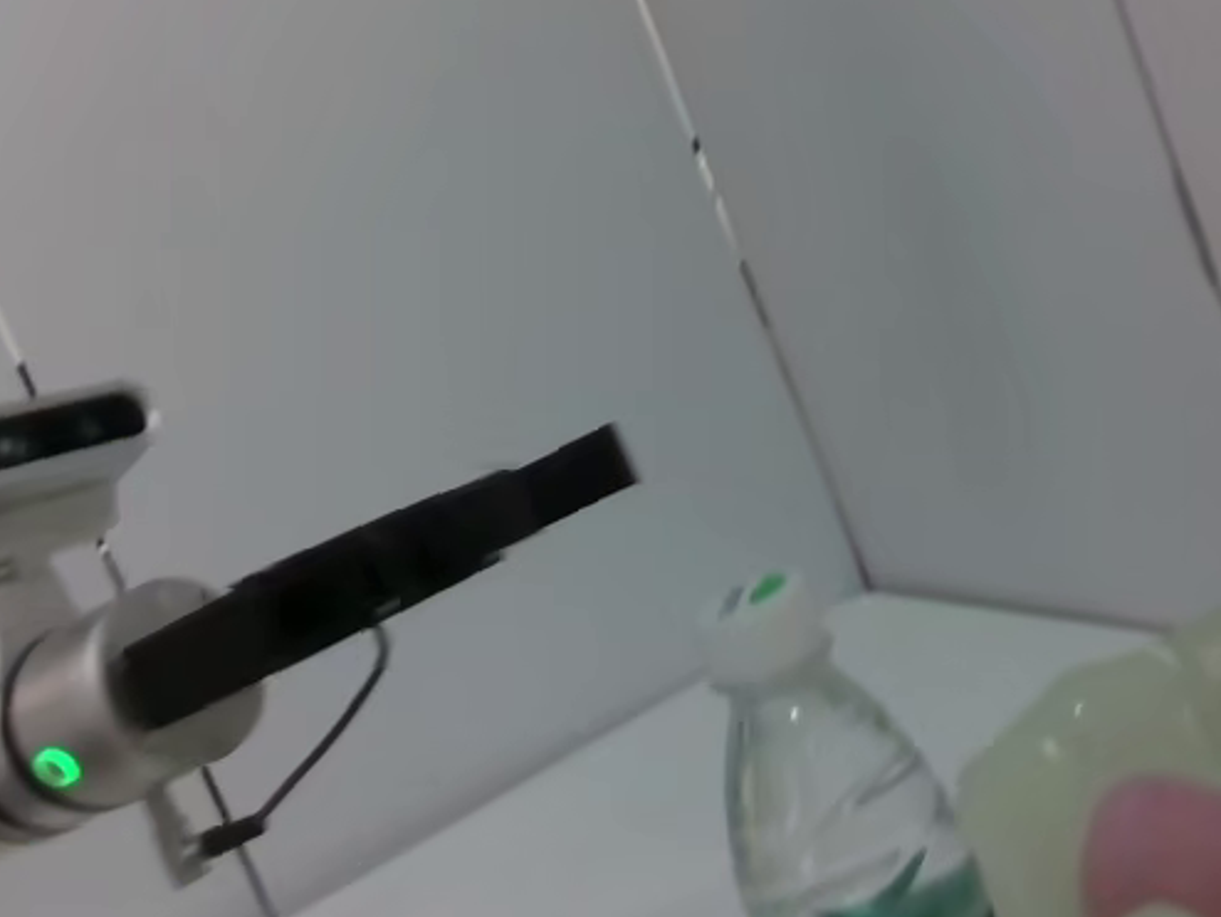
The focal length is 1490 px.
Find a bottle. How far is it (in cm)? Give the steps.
Pixel: (846, 846)
Endpoints: (727, 817), (912, 748)
Span in the image = sqrt((912 - 727)**2 + (817 - 748)**2) = 197 px
True span ~ 5.0 cm
Depth = focal length * true span / span in the image = 1490 * 5.0 / 197 = 37.8 cm
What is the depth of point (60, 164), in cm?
79.4
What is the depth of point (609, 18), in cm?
91.8
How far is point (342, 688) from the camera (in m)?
0.86
